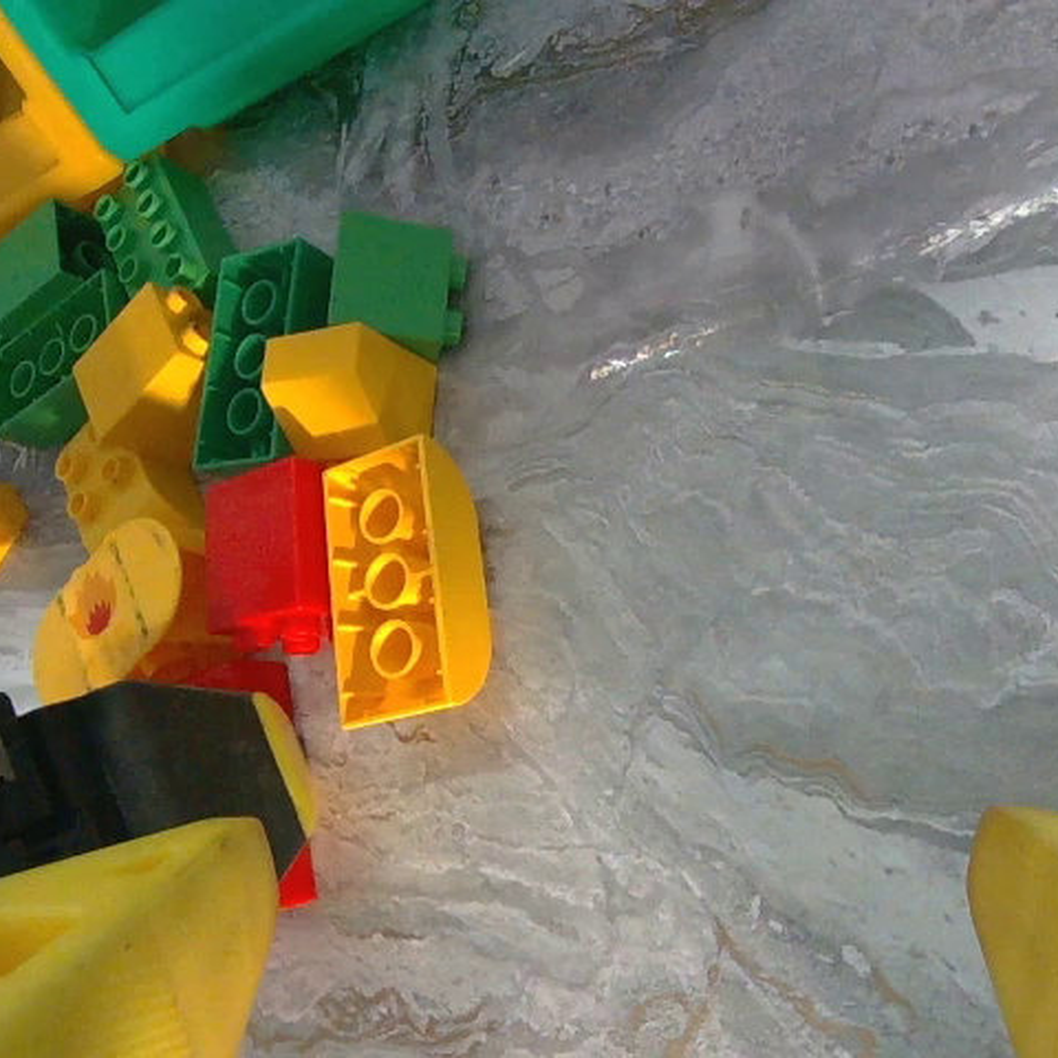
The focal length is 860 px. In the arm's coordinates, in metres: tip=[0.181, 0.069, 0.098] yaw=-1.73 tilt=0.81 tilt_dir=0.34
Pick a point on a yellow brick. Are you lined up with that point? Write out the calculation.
Yellow brick: at (349, 395)
Spot straight below the gripper: (823, 801)
Gap right in the picture ≈ -0.101 m
Gap up in the picture ≈ 0.096 m
Picture right, in the arm's axes = (cos(yaw), sin(yaw)) = (cos(-1.73), sin(-1.73)) = (-0.159, -0.987)
Picture up, in the arm's axes = (-sin(yaw), cos(yaw)) = (0.987, -0.159)
Move = gap right · picture right + gap up · picture up = -0.101 · (-0.159, -0.987) + 0.096 · (0.987, -0.159) = (0.111, 0.084) m
Goal = tip + move = (0.181, 0.069) + (0.111, 0.084) = (0.292, 0.153) m
Length of the move = √(0.111² + 0.084²) = 0.139 m
Lined up (within 0.02 m)? 0.139 ≥ 0.02, so no
